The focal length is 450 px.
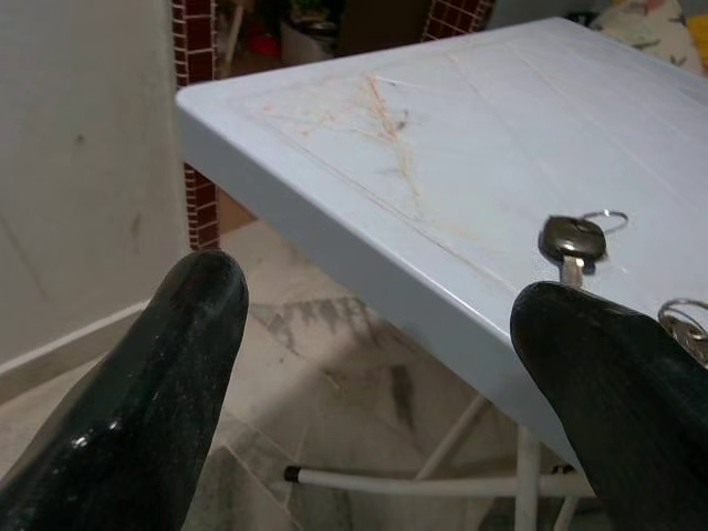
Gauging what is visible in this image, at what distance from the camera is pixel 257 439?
870mm

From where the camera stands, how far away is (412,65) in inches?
17.69

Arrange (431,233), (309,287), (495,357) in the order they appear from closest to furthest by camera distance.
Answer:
(495,357) → (431,233) → (309,287)

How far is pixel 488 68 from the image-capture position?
0.500 metres

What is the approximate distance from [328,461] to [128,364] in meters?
0.881

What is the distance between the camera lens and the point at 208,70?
0.741 meters

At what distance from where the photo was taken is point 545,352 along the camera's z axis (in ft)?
0.298

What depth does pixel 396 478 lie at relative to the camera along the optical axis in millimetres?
860

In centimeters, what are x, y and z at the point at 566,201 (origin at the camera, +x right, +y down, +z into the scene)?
(14.5, -4.4, 30.8)

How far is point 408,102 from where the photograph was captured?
1.243ft

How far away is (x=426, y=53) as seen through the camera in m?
0.491

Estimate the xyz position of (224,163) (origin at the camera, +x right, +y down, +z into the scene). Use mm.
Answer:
(-86, -66, 292)

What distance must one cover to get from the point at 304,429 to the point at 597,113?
2.425ft

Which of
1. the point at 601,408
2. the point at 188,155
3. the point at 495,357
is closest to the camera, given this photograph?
the point at 601,408

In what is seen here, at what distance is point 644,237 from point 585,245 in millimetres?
77

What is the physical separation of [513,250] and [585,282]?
1.64 inches

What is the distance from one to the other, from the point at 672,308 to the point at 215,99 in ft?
1.032

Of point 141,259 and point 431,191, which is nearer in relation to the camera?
point 431,191

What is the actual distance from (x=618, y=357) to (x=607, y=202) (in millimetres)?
292

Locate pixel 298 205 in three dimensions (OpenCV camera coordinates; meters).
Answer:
(-0.033, -0.035, 0.259)

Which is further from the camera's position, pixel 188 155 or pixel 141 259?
pixel 141 259

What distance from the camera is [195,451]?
0.073 meters

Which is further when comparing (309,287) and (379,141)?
(309,287)
